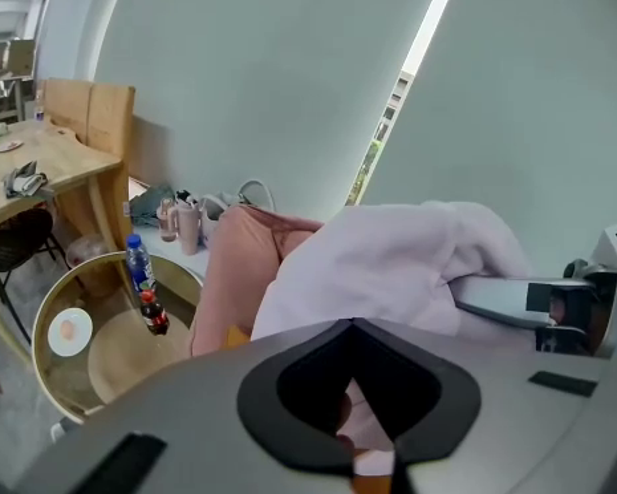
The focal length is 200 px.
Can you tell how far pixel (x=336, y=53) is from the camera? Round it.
The camera is 47 cm from pixel (x=336, y=53).

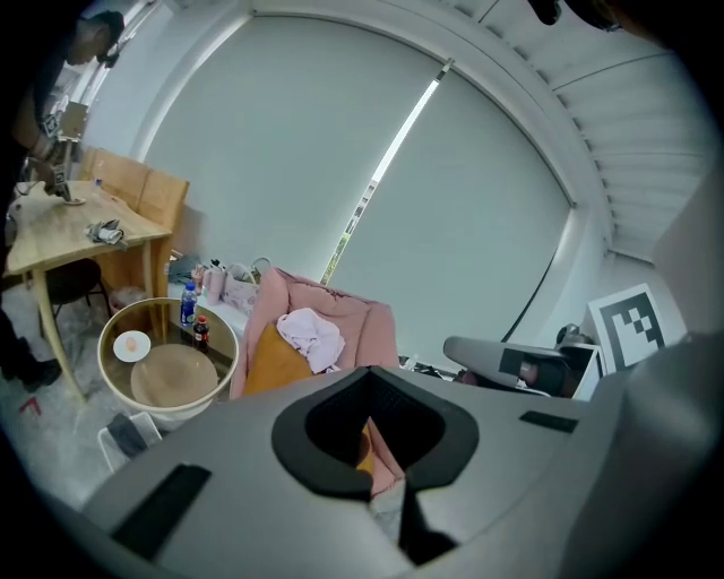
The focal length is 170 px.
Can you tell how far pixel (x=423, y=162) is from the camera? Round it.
The camera is 83 cm from pixel (x=423, y=162).

